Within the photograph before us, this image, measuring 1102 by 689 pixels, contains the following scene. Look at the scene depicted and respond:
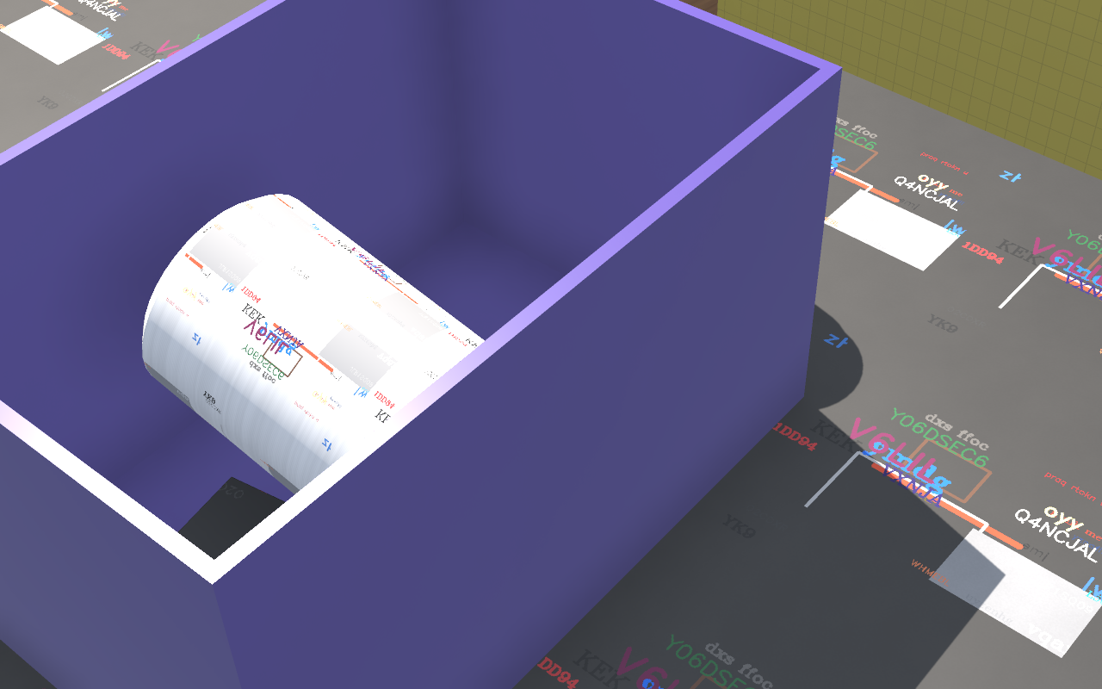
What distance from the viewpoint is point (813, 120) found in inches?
22.76

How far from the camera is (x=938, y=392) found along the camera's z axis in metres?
0.695

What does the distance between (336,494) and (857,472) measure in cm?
28.9

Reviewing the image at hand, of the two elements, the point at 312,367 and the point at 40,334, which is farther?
the point at 40,334

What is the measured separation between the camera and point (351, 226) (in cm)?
71.6

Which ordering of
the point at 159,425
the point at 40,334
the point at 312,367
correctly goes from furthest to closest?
the point at 159,425, the point at 40,334, the point at 312,367

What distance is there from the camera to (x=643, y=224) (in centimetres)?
51.7

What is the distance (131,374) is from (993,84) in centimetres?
63.2

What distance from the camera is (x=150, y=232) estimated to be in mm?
619

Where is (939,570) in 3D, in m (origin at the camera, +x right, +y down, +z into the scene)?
(0.152, 0.088, 0.625)

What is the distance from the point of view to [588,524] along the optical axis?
580 mm

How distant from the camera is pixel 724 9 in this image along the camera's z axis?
1.167 metres

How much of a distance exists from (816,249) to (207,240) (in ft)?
0.776

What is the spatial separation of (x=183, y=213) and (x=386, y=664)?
8.49 inches

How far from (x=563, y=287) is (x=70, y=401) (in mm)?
235

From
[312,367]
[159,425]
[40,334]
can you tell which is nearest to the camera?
[312,367]

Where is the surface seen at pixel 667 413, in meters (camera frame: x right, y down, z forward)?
(0.043, 0.026, 0.592)

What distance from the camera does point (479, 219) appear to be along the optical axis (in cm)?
77.4

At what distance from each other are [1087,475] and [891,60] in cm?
49.6

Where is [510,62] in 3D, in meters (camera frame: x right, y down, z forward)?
(-0.017, -0.122, 0.692)

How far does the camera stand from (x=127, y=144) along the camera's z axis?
0.590m

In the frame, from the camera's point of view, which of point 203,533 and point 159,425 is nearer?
point 203,533
